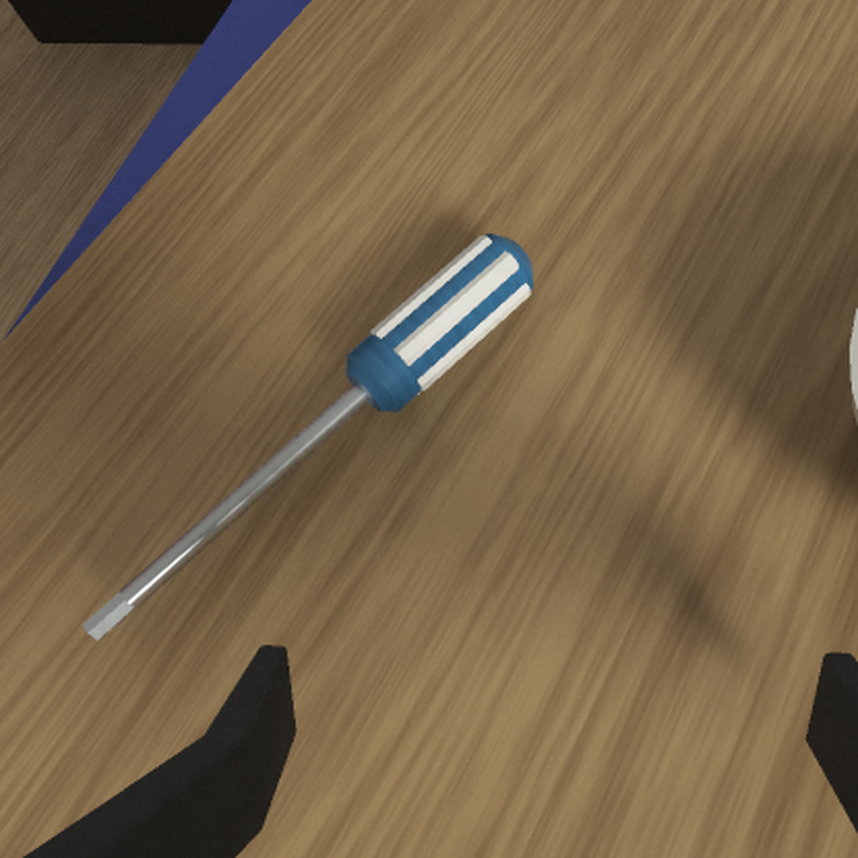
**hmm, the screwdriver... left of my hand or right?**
left

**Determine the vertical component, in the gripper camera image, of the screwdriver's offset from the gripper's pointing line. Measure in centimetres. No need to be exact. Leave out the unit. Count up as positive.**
3

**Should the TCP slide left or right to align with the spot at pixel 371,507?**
left

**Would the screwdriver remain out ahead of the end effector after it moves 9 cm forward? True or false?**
false

